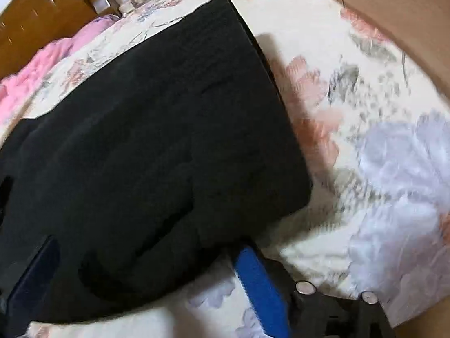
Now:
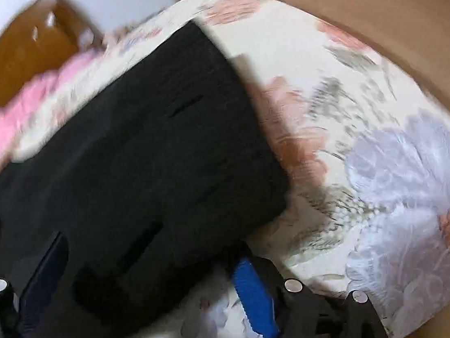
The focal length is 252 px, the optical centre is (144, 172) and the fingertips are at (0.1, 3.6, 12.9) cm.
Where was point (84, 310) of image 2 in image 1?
[88, 287]
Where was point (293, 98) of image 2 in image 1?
[313, 79]
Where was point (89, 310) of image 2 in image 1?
[93, 287]
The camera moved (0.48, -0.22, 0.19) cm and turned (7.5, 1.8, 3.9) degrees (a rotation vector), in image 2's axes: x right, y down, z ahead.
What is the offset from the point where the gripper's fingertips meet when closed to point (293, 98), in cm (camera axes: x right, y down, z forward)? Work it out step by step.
In image 1: (313, 79)
Lens distortion: too large to triangulate
Depth ≈ 14.0 cm
Right of the camera ≈ 9.8 cm
Down from the camera ≈ -4.9 cm
Offset = (right, down, depth) - fingertips = (9.8, -4.9, 14.0) - (0.1, 3.6, 12.9) = (9.7, -8.5, 1.1) cm
Is that point where the fingertips would close? no
